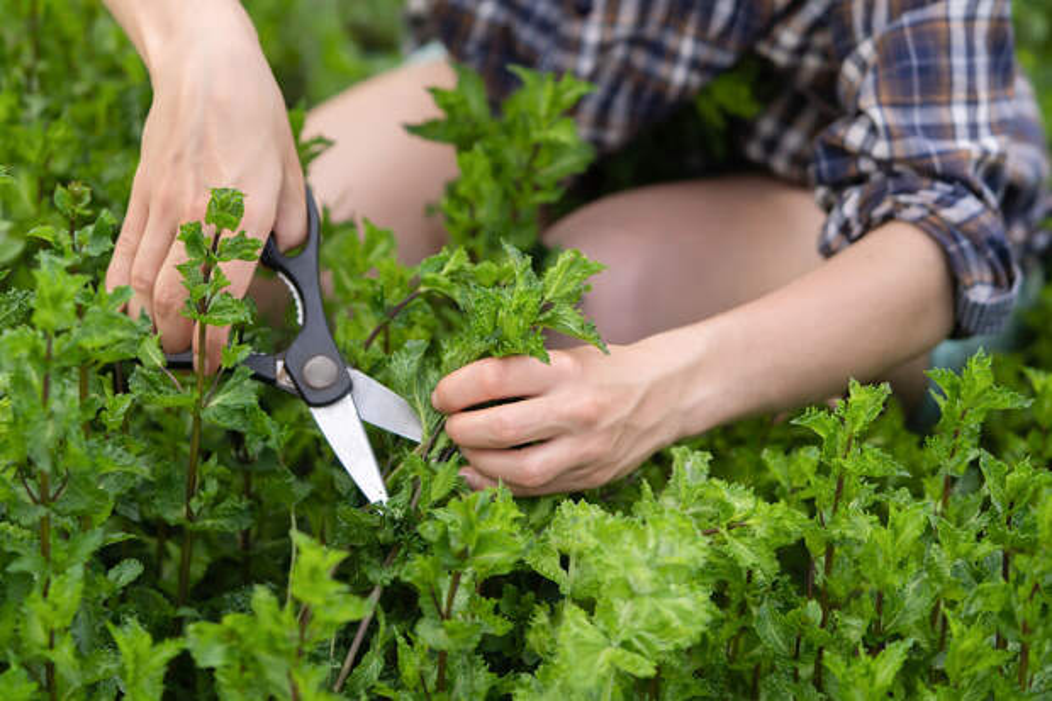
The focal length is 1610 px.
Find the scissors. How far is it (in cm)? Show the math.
Position in the image: (326, 372)
Edges: (265, 246), (384, 501)
Size in the image = sqrt((384 - 265)^2 + (501 - 246)^2) = 281 px
Actual size ≈ 16.4 cm
Distance = focal length * actual size / size in the image = 1610 * 16.4 / 281 = 94.0 cm
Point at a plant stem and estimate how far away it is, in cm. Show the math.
Position in the image: (192, 464)
Edges: (182, 603), (209, 270)
Size in the image = sqrt((209 - 182)^2 + (603 - 270)^2) = 334 px
Actual size ≈ 19.2 cm
Distance = focal length * actual size / size in the image = 1610 * 19.2 / 334 = 92.6 cm
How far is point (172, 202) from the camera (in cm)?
92.9
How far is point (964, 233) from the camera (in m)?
1.100
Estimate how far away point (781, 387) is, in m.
1.046
